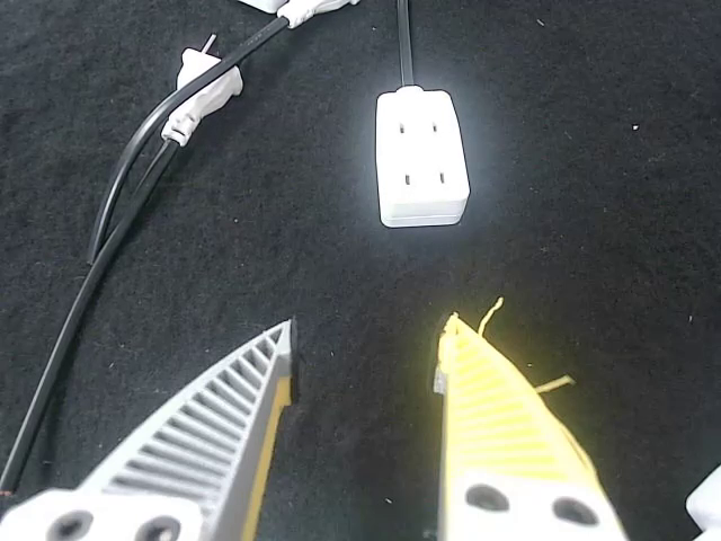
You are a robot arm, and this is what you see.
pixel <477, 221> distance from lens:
0.191 metres
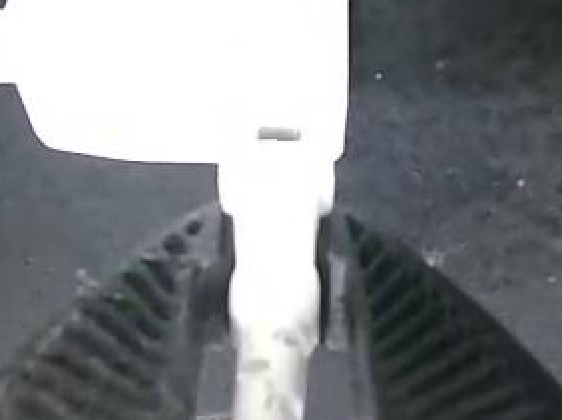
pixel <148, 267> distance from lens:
0.118 metres
